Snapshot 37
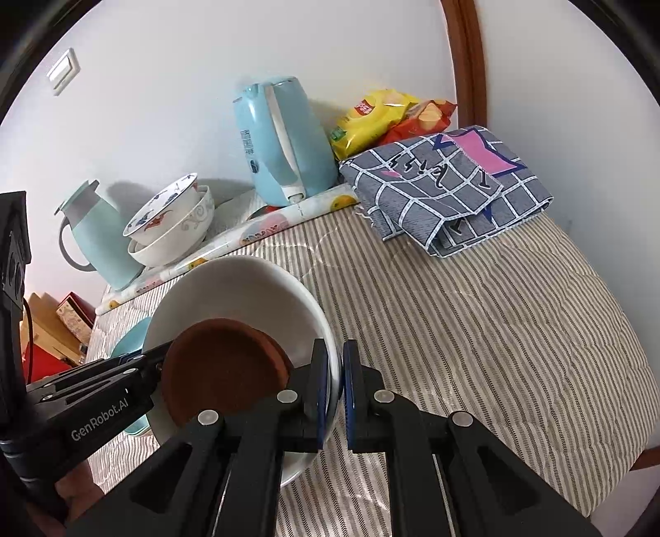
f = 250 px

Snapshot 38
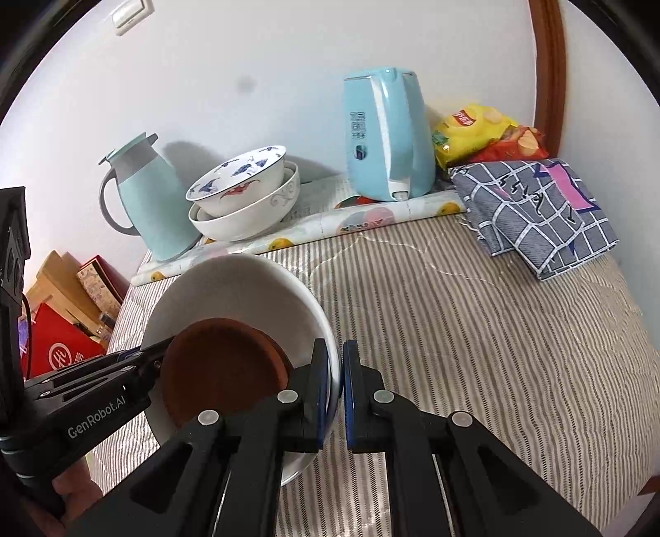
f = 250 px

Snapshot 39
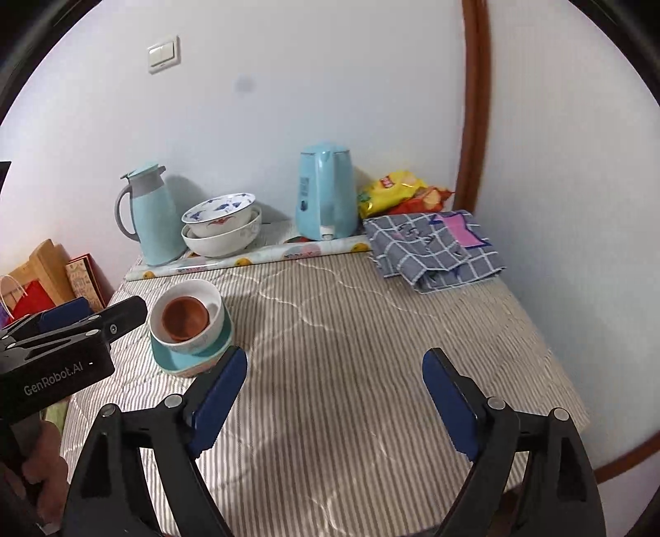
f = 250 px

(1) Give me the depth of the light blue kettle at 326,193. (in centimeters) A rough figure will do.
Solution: Maybe 44 cm.
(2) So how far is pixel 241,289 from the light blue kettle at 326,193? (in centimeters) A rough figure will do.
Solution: About 24 cm, straight-line.
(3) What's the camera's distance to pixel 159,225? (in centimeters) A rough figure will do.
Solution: 48 cm or so.
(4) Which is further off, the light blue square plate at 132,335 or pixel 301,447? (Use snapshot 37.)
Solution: The light blue square plate at 132,335, by depth.
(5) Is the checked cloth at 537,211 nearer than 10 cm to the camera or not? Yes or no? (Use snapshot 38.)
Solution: no
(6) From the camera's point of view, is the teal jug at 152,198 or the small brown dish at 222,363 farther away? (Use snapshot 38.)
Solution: the teal jug
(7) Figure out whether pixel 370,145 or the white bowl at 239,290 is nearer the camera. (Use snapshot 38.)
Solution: The white bowl at 239,290.
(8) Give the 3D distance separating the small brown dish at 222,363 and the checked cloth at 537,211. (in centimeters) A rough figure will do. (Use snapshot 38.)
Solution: About 40 cm, straight-line.
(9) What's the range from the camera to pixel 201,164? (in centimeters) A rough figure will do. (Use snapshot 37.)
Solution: Pixel 201,164 sits about 43 cm away.
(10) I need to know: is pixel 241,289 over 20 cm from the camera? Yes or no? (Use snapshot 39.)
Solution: yes
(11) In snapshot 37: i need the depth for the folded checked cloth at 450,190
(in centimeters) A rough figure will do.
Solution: The depth is 29 cm.
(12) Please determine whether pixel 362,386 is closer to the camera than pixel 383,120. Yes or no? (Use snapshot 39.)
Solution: yes
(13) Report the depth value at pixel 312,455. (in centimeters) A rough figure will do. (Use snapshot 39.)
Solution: It's about 24 cm away.
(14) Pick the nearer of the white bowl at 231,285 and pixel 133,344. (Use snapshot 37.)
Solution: Closer: the white bowl at 231,285
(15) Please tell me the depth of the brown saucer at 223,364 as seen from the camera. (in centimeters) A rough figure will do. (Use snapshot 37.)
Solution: 12 cm, roughly.
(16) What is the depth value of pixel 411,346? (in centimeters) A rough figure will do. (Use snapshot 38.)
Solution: Somewhere near 24 cm.
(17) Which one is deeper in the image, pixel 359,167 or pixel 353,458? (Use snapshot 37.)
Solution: Pixel 359,167 is the more distant one.
